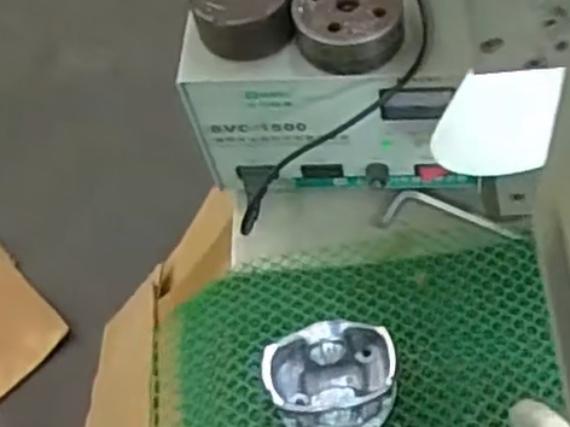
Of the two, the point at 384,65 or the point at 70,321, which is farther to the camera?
the point at 70,321

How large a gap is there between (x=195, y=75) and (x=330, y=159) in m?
0.133

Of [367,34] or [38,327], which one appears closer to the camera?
[367,34]

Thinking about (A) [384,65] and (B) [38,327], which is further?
(B) [38,327]

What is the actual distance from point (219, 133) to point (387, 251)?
0.156 metres

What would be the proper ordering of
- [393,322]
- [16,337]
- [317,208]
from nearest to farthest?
[393,322] → [317,208] → [16,337]

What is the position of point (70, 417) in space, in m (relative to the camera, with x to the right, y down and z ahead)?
(-0.364, 0.349, 1.434)

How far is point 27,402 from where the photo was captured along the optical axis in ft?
4.689

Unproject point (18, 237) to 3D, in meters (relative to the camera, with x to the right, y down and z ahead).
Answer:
(-0.494, 0.043, 1.567)

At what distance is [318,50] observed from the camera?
52.3 cm

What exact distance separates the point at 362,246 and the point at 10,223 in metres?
1.099

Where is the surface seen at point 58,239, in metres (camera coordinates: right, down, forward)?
(-0.410, 0.047, 1.526)

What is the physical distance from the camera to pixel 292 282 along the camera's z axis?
0.619m

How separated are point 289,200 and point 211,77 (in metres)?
0.142

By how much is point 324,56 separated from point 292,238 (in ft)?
0.606

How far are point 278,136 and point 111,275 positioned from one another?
1.043 m

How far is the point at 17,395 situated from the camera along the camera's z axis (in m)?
1.427

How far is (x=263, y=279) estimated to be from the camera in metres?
0.626

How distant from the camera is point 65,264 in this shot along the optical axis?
1.512 meters

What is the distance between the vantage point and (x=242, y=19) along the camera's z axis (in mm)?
523

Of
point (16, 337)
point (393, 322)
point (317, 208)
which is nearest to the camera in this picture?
point (393, 322)

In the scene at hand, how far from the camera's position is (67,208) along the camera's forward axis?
1.572 meters

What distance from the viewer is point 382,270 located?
2.026 feet
